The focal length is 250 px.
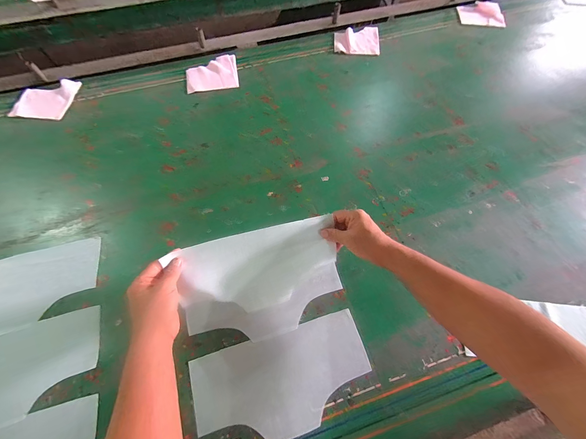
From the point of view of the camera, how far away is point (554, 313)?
1.674ft

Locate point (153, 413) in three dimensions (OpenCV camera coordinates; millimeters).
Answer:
(-180, 250, 319)

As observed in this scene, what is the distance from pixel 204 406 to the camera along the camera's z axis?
45.2 centimetres

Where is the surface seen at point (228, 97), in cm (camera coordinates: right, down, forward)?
(-20.4, -39.0, 78.7)

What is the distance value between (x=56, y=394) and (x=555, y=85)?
1.544 metres

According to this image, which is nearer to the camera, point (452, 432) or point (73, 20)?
point (452, 432)

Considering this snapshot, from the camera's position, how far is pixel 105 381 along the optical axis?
1.546ft

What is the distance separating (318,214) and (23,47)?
60.11 inches

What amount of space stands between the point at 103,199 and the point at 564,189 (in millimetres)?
1194

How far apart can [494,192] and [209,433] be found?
2.731 feet

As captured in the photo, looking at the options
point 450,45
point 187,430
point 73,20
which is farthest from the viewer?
point 73,20

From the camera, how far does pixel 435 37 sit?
0.987 meters

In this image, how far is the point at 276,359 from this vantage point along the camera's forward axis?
0.483 meters

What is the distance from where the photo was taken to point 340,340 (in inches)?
19.57

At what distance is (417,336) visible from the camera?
1.638 feet

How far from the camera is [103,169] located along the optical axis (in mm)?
679

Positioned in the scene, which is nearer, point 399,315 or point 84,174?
point 399,315

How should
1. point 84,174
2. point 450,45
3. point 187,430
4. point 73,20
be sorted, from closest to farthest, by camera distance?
point 187,430 < point 84,174 < point 450,45 < point 73,20

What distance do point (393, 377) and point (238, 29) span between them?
1681mm

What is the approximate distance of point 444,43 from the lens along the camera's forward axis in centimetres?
96.6

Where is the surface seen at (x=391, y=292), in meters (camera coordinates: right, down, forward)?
(0.215, 0.158, 0.537)

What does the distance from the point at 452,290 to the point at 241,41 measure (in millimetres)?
1061

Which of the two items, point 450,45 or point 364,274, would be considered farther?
point 450,45
